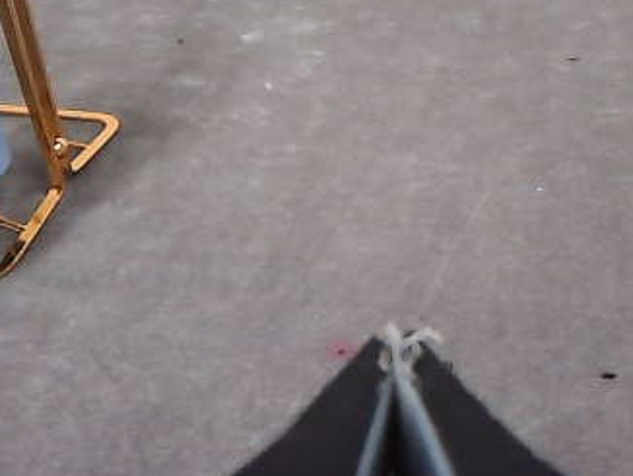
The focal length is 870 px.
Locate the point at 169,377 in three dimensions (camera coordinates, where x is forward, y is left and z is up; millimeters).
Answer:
(294, 47, -45)

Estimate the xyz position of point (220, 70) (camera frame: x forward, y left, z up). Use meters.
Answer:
(0.472, 0.051, 0.090)

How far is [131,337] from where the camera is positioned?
31.0cm

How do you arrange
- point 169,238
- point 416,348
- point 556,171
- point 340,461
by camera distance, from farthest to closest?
point 556,171, point 169,238, point 416,348, point 340,461

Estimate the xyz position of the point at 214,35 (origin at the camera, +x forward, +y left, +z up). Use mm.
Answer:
(510, 59, 117)

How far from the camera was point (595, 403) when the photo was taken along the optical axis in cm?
27.3

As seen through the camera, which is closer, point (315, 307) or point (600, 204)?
point (315, 307)

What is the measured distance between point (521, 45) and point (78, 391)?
314 millimetres

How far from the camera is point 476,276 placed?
32.5cm

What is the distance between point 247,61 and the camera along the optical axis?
0.479 metres

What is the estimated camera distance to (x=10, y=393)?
292 mm

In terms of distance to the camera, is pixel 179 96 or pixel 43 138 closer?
pixel 43 138

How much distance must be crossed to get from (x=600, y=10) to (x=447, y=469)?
1.609ft

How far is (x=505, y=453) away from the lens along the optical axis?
0.093 metres

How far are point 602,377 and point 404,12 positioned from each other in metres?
0.310

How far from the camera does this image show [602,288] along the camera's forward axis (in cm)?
31.6

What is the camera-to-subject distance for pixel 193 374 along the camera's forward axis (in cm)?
29.4

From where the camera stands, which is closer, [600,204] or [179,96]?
[600,204]

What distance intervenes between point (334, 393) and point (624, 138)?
1.082ft

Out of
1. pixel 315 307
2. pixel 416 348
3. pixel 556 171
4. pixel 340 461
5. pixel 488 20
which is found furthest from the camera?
pixel 488 20

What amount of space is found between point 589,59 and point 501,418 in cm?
26.6

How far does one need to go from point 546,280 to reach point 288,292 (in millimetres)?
96

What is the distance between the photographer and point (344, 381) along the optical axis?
112 millimetres
